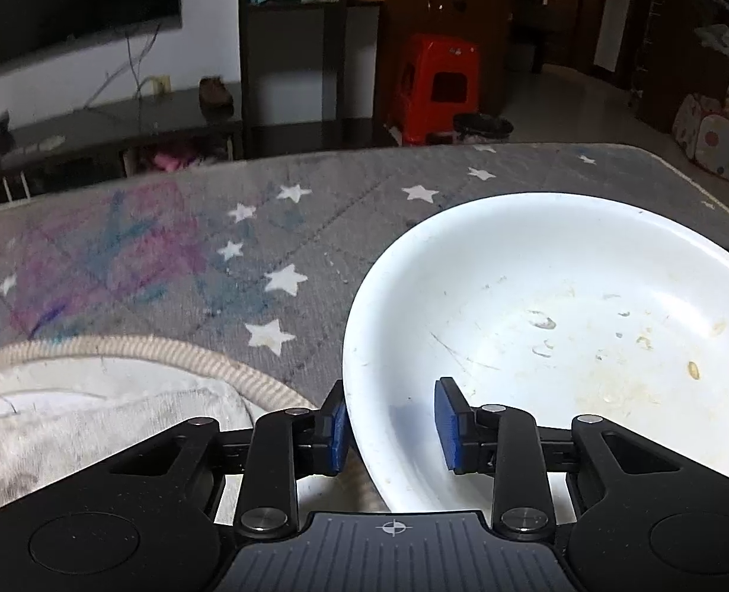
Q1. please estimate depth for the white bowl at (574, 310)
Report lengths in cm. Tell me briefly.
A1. The z-distance from the camera to the white bowl at (574, 310) is 18.7 cm.

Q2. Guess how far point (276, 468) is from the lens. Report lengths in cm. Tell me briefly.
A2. Point (276, 468) has a depth from the camera of 8.0 cm.

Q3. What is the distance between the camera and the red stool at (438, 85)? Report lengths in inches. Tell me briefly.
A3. The camera sees the red stool at (438, 85) at a depth of 69.3 in.

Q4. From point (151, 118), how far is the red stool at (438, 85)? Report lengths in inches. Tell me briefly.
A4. The actual distance between point (151, 118) and the red stool at (438, 85) is close to 47.1 in.

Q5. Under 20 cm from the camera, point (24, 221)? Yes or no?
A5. no

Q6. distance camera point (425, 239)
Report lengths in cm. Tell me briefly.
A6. Point (425, 239) sits 17.2 cm from the camera.

